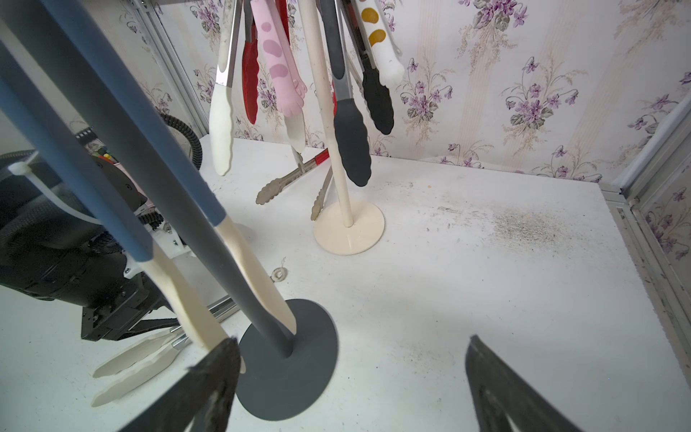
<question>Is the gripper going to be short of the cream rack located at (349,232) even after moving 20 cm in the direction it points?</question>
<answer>yep</answer>
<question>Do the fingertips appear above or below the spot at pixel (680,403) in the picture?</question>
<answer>above</answer>
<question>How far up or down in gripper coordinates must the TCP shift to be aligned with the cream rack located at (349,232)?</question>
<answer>down 14.5 cm</answer>
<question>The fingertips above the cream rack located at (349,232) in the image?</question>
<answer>nope</answer>
